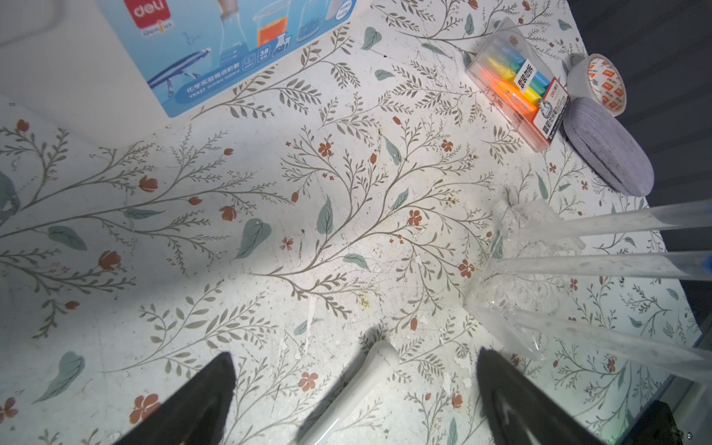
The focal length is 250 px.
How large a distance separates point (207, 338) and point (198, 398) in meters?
0.125

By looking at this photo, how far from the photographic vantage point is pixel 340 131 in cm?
23.7

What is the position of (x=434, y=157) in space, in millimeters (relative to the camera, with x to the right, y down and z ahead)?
(84, -65, 268)

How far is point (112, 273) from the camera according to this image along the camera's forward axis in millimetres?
166

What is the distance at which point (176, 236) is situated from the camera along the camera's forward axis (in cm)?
18.1

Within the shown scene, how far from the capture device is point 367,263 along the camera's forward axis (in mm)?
226

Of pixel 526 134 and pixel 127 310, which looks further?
pixel 526 134

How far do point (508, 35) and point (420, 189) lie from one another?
26.4 centimetres

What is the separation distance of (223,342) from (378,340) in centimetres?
12.3

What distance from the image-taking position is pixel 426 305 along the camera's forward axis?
239 mm

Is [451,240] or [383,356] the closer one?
[383,356]

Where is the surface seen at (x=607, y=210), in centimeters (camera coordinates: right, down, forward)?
(35.6, -1.6, 35.4)

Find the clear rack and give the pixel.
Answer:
[531,247]

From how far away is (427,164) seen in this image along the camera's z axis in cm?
26.4

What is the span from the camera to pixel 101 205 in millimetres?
169

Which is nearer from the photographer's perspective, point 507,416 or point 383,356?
point 507,416

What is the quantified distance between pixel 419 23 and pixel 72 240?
0.366m

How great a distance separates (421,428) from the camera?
0.721 feet
